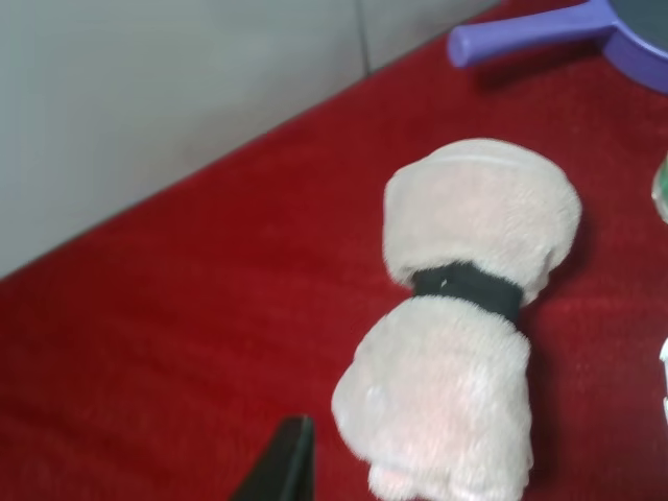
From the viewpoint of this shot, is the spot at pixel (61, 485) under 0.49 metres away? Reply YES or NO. YES
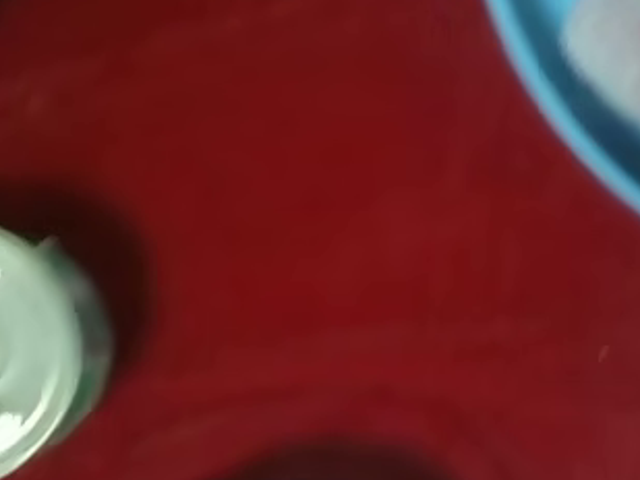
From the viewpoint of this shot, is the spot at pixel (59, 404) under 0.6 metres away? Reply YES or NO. YES
